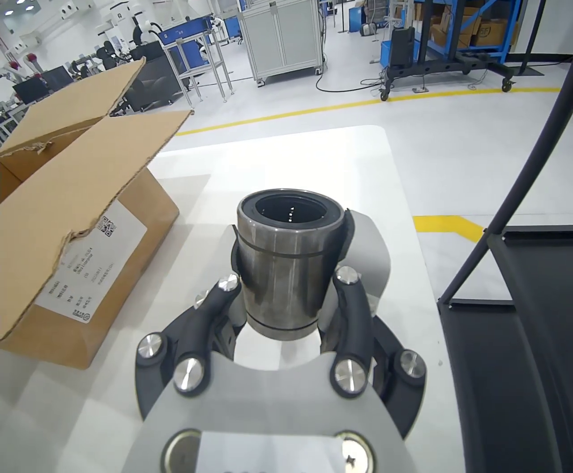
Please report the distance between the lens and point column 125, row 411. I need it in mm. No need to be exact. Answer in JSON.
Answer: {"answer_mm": 189}
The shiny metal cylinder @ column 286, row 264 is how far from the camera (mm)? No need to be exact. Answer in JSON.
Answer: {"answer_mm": 89}
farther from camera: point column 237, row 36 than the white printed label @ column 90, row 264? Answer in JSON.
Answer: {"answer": true}
